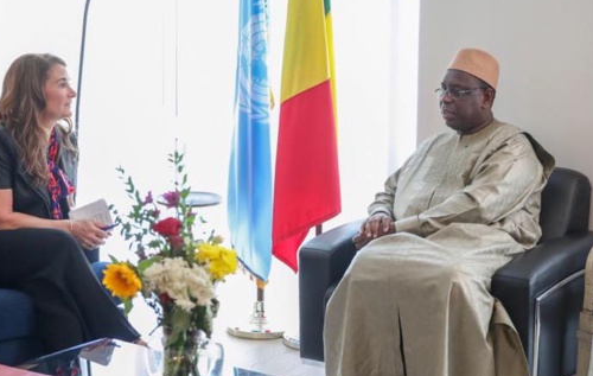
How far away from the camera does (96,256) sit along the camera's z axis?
3824 millimetres

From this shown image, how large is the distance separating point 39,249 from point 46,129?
50 centimetres

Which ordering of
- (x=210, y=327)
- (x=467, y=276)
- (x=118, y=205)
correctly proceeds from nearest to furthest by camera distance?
1. (x=210, y=327)
2. (x=467, y=276)
3. (x=118, y=205)

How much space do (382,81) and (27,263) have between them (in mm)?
1801

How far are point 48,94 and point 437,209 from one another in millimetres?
1476

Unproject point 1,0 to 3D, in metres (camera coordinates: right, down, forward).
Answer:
(-1.59, -1.01, 5.26)

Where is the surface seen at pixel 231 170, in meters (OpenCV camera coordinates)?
(-0.29, -0.08, 4.39)

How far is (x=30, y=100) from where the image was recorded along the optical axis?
3.55 metres

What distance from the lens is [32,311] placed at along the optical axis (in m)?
3.35

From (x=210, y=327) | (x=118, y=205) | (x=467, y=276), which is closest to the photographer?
(x=210, y=327)

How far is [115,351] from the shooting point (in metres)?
2.87

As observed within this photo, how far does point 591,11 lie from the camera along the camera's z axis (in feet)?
11.9

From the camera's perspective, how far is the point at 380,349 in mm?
3180

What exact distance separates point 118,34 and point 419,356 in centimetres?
306

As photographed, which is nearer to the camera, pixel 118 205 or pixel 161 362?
pixel 161 362

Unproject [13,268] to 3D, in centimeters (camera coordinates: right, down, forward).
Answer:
(-99, 28, 338)

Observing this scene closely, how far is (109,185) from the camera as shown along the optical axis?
5.58 meters

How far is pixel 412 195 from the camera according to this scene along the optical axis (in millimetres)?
3641

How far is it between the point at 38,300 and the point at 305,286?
0.93 meters

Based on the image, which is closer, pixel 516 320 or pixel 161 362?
pixel 161 362

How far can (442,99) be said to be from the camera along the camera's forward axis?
3.58 meters

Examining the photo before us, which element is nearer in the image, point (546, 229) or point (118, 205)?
point (546, 229)

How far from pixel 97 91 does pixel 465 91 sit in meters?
2.66
